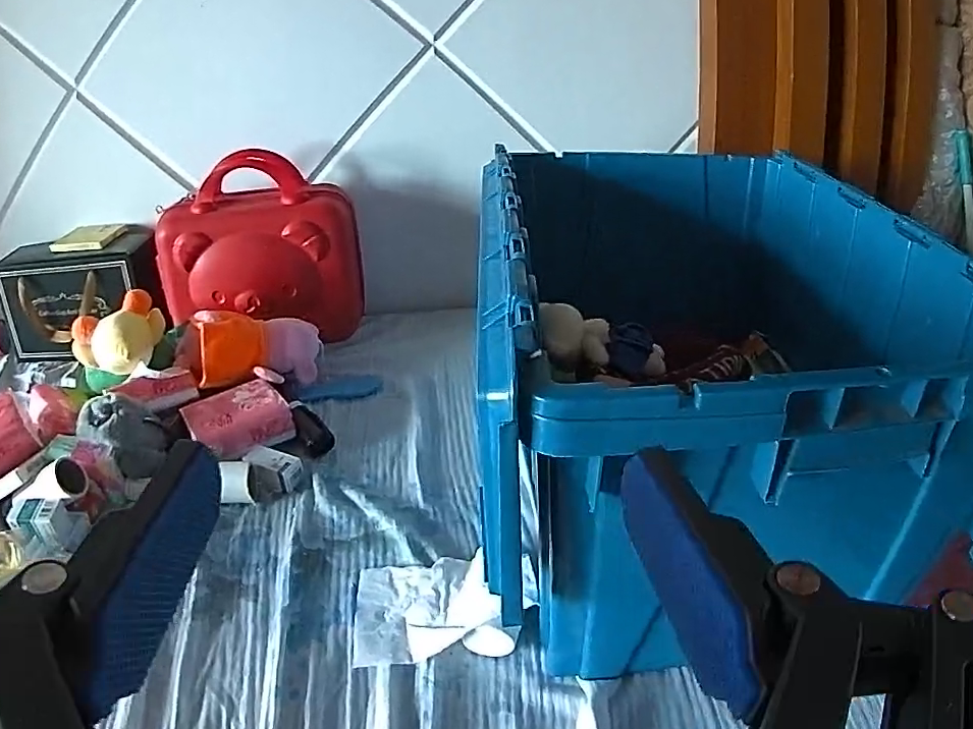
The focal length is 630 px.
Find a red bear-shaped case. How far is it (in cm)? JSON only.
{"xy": [277, 250], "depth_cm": 84.5}
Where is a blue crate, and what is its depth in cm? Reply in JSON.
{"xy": [923, 406], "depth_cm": 25.3}
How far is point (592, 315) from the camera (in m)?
0.827
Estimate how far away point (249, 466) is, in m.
0.619
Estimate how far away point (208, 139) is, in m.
0.947
